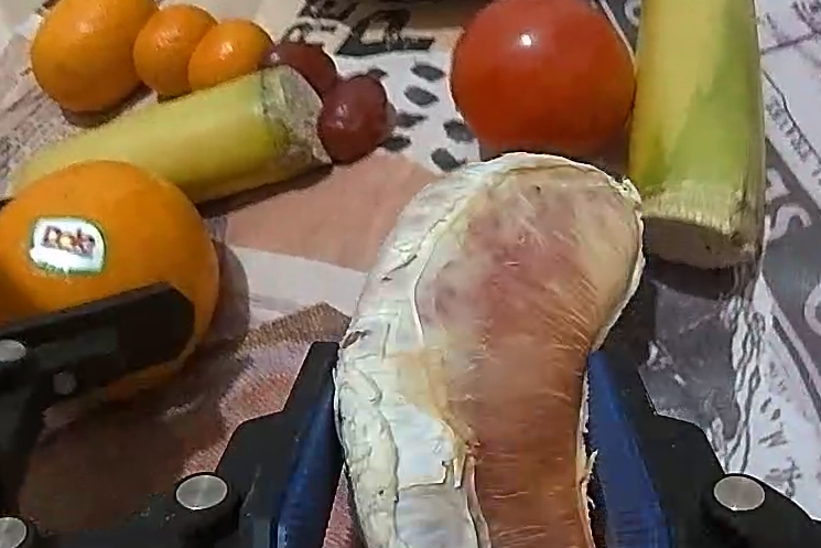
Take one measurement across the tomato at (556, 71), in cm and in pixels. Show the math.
Real size ≈ 4.8 cm
Edge pixels: (452, 61), (635, 79)
Size in pixels = sqrt((635 - 452)^2 + (79 - 61)^2) = 184 px
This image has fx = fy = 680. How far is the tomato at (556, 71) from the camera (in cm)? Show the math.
Distance = focal length * real size / size in pixels = 680 * 4.8 / 184 = 17.7 cm
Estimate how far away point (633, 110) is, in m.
0.17
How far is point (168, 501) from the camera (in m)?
0.07
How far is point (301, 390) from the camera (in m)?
0.10
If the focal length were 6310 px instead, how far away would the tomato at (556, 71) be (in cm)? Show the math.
Distance = focal length * real size / size in pixels = 6310 * 4.8 / 184 = 164.6 cm
